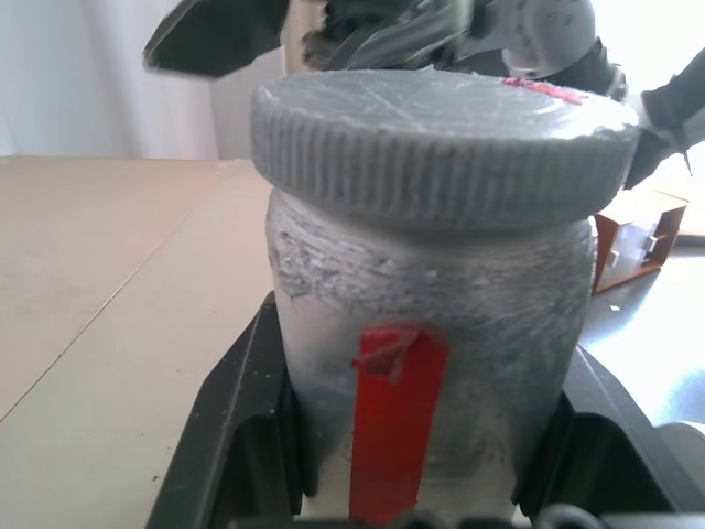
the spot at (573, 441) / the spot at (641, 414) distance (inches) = 0.4
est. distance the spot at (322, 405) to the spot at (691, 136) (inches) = 14.9
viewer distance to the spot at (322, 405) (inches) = 2.4
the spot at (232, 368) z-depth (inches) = 2.6
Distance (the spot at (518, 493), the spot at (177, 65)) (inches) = 5.5
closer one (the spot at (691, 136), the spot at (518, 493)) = spot at (518, 493)
